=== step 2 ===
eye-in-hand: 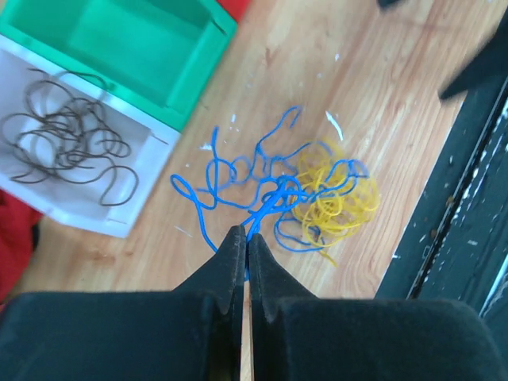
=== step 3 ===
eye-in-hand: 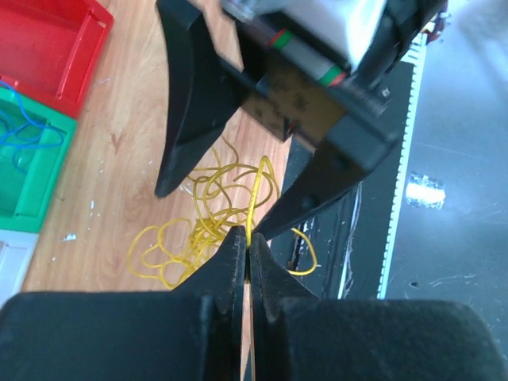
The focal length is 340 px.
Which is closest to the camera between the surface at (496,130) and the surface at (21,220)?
surface at (21,220)
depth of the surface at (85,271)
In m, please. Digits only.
0.372
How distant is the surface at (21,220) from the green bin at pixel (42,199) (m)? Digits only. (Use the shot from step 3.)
0.027
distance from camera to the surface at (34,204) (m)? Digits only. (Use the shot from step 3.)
0.329
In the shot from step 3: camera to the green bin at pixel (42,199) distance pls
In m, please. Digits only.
0.334
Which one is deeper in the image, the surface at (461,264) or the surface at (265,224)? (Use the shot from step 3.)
surface at (461,264)
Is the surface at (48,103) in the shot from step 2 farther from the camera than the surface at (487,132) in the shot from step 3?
no
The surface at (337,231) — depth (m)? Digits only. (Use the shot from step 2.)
0.358
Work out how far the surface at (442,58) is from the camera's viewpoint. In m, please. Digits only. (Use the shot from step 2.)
0.355
